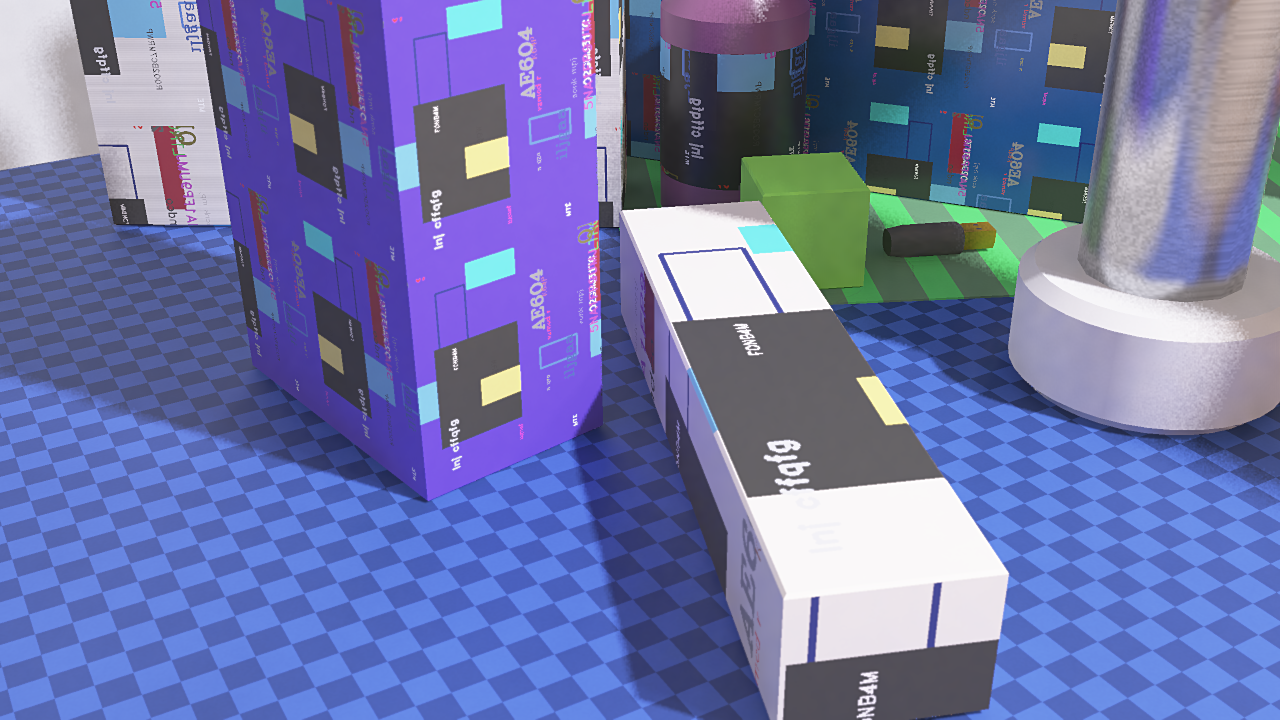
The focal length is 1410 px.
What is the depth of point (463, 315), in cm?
34.8
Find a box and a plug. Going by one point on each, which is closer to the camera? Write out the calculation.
Box: at (806, 478), depth ≈ 30.5 cm
Plug: at (937, 238), depth ≈ 49.0 cm
Depths: 30.5 < 49.0
Answer: box
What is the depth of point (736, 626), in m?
0.316
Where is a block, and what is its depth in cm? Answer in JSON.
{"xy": [814, 211], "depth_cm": 45.8}
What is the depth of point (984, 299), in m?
0.467
